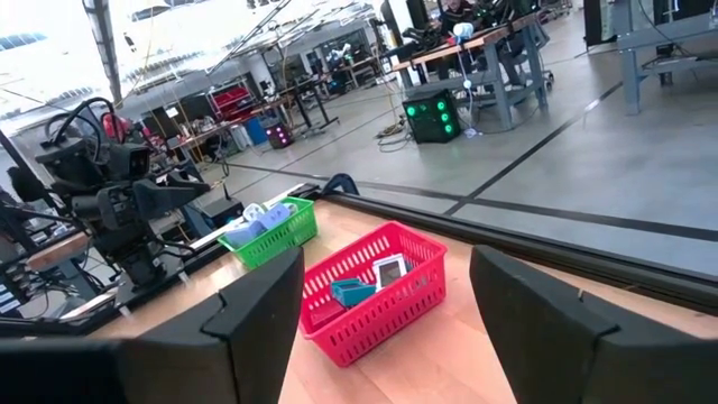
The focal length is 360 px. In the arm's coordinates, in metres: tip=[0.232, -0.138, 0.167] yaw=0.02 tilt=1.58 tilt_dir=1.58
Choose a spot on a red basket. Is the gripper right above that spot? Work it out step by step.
Red basket: pixel (376, 294)
Going straight down, the gripper lands: below the image
Offset right in the image ≈ -0.044 m
Offset up in the image ≈ 0.175 m
Image right, in the arm's axes = (cos(yaw), sin(yaw)) = (cos(0.02), sin(0.02)) = (1.000, 0.020)
Image up, in the arm's axes = (-sin(yaw), cos(yaw)) = (-0.020, 1.000)
Move = offset right × image right + offset up × image up = -0.044 × (1.000, 0.020) + 0.175 × (-0.020, 1.000) = (-0.048, 0.174) m
Goal = tip + move = (0.232, -0.138) + (-0.048, 0.174) = (0.184, 0.036) m
Length of the move = √((-0.048)² + 0.174²) = 0.180 m
Lined up (within 0.02 m)? 0.180 ≥ 0.02, so no
